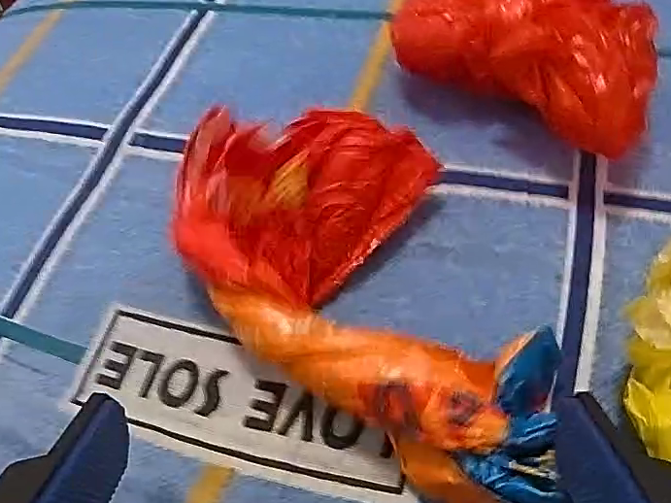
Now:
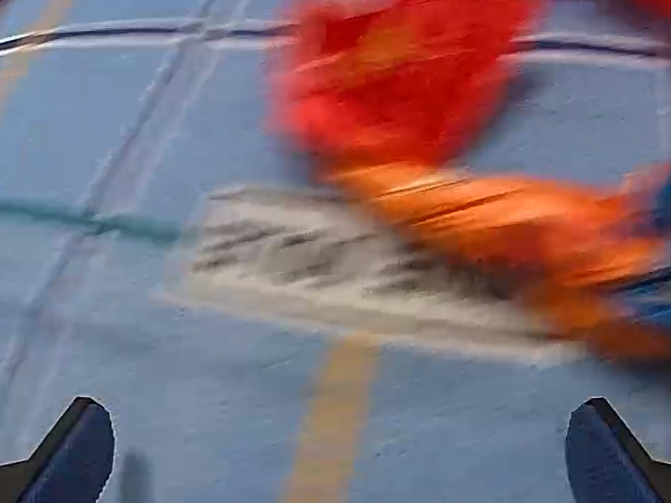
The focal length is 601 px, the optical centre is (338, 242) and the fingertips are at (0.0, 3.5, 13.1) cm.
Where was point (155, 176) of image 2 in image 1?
[66, 284]
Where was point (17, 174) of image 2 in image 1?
out of view
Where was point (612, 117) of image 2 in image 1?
[507, 260]
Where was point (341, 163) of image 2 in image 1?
[228, 295]
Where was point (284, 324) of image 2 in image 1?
[167, 445]
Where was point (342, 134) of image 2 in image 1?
[230, 267]
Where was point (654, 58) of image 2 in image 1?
[559, 198]
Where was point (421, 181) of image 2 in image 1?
[299, 324]
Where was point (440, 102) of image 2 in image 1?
[326, 242]
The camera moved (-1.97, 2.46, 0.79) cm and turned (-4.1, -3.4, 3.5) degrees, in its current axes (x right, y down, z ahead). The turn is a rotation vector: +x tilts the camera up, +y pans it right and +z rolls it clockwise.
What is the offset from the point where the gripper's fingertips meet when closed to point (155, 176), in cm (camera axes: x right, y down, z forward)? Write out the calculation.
In image 1: (66, 284)
Lens distortion: too large to triangulate
Estimated depth ~ 16.6 cm
Right of the camera ~ -5.2 cm
Down from the camera ~ -1.9 cm
From the fingertips = (right, down, depth) - fingertips = (-5.2, -1.9, 16.6) - (0.0, 3.5, 13.1) = (-5.2, -5.4, 3.5) cm
Between the fingers? no
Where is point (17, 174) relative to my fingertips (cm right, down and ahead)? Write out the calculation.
In image 1: out of view, so can't triangulate
Estimated depth ~ 17.5 cm
Right of the camera ~ -10.5 cm
Down from the camera ~ -2.2 cm
From the fingertips = (right, down, depth) - fingertips = (-10.5, -2.2, 17.5) - (0.0, 3.5, 13.1) = (-10.5, -5.7, 4.4) cm
Between the fingers? no
